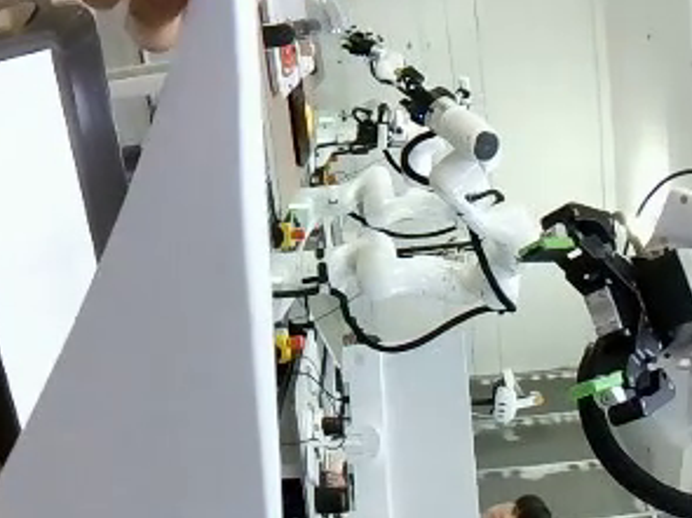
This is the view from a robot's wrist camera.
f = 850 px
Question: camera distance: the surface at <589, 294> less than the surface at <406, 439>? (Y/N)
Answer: Y

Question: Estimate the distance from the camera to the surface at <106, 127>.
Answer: 0.68 m or so.

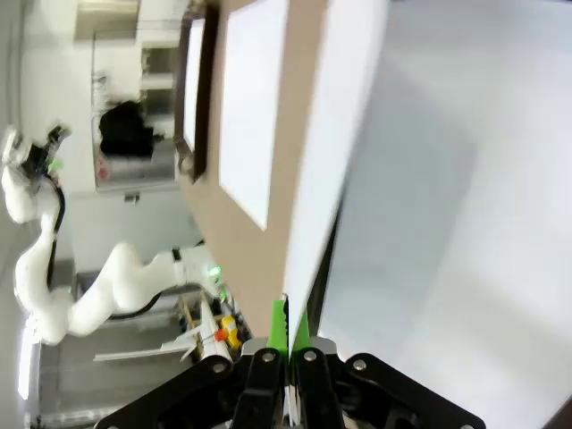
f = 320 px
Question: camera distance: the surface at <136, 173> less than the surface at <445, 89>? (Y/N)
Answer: N

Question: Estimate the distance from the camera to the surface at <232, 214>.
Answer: 0.54 m or so.

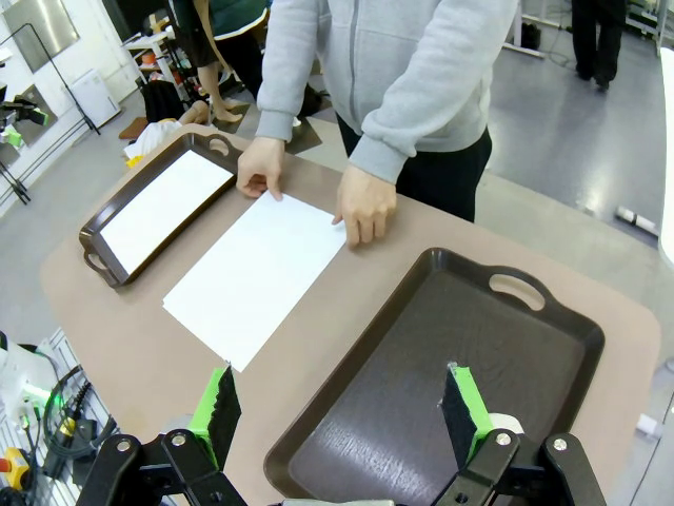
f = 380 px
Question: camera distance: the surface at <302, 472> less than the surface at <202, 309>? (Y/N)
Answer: Y

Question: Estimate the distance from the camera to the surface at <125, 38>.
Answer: 3.09 m or so.

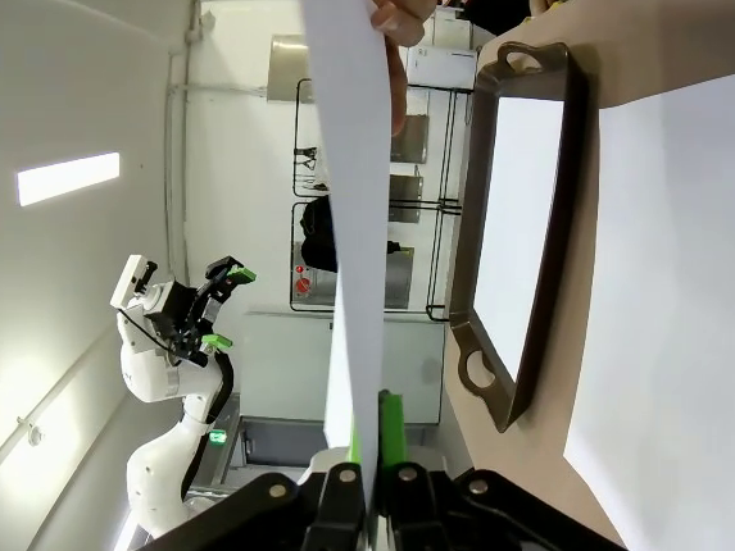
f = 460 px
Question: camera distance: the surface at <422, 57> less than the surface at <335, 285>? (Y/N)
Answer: Y

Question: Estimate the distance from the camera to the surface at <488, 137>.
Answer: 0.60 m or so.

